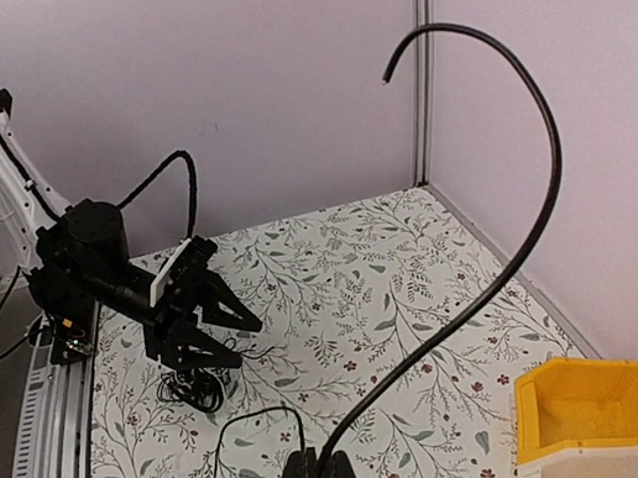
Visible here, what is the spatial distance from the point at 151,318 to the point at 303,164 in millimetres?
567

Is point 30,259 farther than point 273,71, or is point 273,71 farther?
point 273,71

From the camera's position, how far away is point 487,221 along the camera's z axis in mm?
762

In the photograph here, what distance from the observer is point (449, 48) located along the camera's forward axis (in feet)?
2.397

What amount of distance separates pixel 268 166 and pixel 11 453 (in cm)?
71.3

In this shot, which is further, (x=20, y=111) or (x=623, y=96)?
(x=20, y=111)

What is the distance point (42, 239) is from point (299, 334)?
0.380 metres

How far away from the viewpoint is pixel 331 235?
31.86 inches

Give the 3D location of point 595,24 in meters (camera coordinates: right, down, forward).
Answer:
(0.346, -0.272, 0.404)

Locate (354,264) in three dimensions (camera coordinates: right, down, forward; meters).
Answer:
(0.061, 0.045, 0.731)

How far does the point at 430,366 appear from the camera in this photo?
0.544 m

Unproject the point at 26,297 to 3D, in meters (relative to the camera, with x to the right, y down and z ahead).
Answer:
(-0.607, 0.116, 0.724)

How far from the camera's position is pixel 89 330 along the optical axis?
640 millimetres

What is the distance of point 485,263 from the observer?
27.74 inches

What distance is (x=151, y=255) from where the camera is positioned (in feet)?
2.657

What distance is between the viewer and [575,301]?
56.4cm

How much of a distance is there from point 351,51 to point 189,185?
1.387ft

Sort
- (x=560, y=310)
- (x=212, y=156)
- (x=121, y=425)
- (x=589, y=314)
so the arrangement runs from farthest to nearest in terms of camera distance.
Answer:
1. (x=212, y=156)
2. (x=560, y=310)
3. (x=589, y=314)
4. (x=121, y=425)

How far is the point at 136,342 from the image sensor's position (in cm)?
62.0

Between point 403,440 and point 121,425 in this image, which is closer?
point 403,440

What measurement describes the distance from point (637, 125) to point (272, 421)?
0.582 meters

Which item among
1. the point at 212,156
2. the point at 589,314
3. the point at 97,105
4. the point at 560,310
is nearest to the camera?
the point at 589,314

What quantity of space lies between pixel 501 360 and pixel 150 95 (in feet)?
2.413
